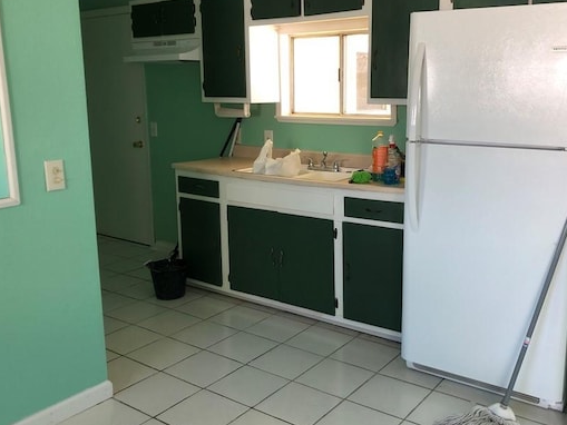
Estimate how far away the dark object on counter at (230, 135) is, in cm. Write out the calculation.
Edge pixels: (240, 117), (220, 157)
Physical span ≈ 33.1 cm
Apparent span = √((240 - 220)² + (157 - 117)²) = 45 px
Focal length ≈ 570 px
Distance = focal length · physical span / apparent span = 570 · 33.1 / 45 = 419.3 cm
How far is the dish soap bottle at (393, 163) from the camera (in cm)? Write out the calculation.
Edge pixels: (393, 136), (385, 184)
Physical span ≈ 27.9 cm
Apparent span = √((393 - 385)² + (184 - 136)²) = 49 px
Distance = focal length · physical span / apparent span = 570 · 27.9 / 49 = 324.6 cm
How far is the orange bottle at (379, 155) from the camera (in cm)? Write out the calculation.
Edge pixels: (380, 131), (378, 179)
Physical span ≈ 27.8 cm
Apparent span = √((380 - 378)² + (179 - 131)²) = 48 px
Distance = focal length · physical span / apparent span = 570 · 27.8 / 48 = 330.1 cm
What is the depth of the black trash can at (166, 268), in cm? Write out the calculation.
Edge pixels: (176, 243), (159, 299)
Physical span ≈ 39.4 cm
Apparent span = √((176 - 159)² + (299 - 243)²) = 59 px
Distance = focal length · physical span / apparent span = 570 · 39.4 / 59 = 380.6 cm
